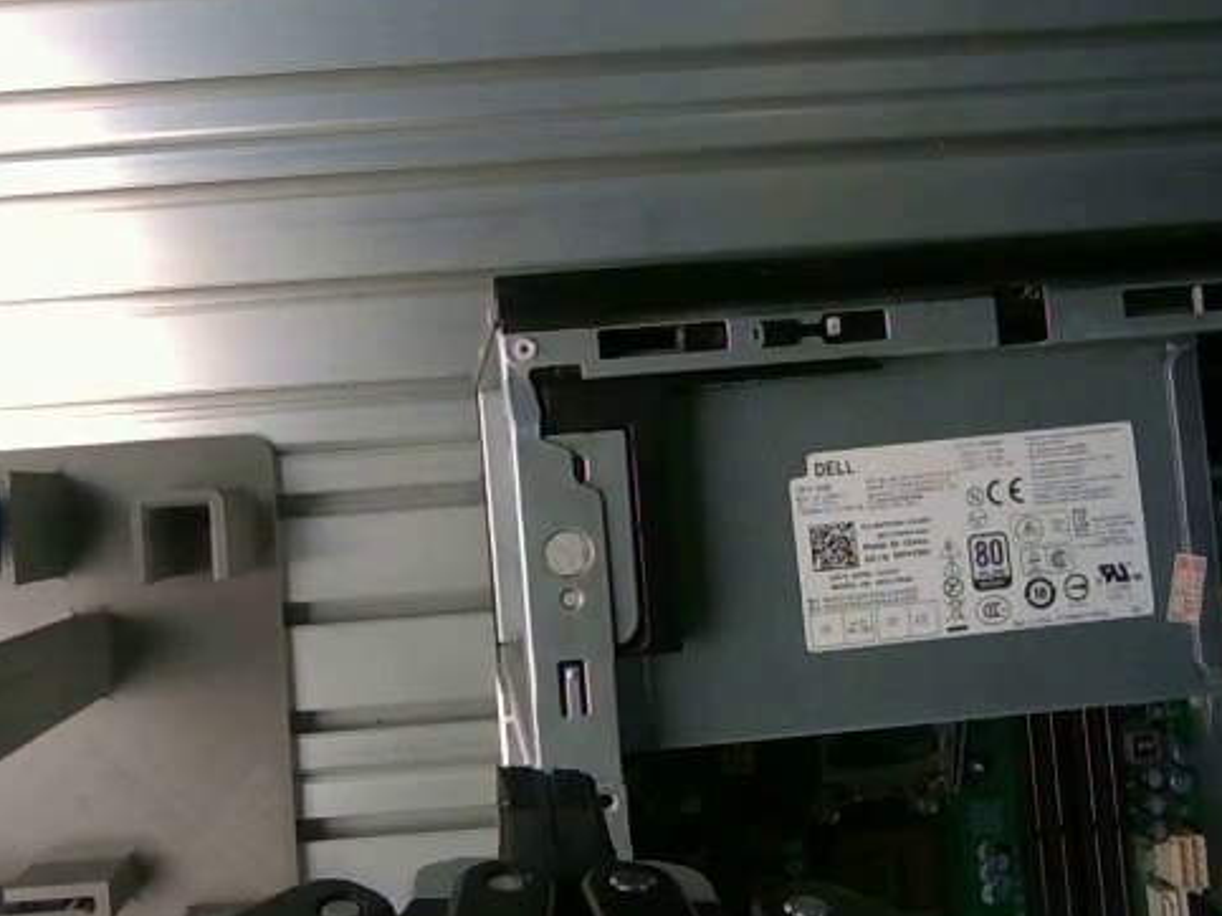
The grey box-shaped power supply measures 7.8 cm across.
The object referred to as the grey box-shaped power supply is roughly 11.8 cm long.
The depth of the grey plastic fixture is 36.2 cm.
